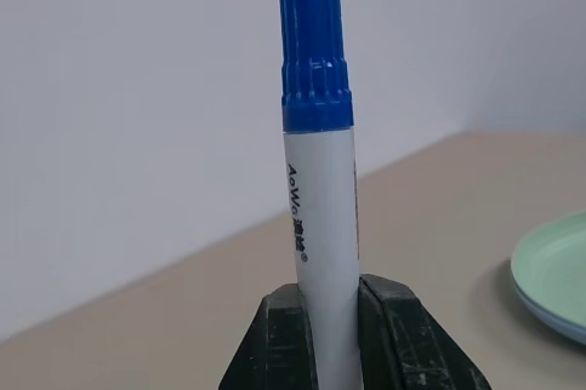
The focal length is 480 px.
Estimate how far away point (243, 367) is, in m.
0.070
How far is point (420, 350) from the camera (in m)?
0.070
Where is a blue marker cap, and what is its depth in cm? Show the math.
Location: (314, 76)
Opposite edges: (283, 42), (342, 40)
Size in the image = √((342 - 283)² + (42 - 40)²) = 59 px
True size ≈ 1.1 cm
Depth = focal length × true size / size in the image = 480 × 1.1 / 59 = 8.9 cm
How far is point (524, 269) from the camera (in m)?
0.382
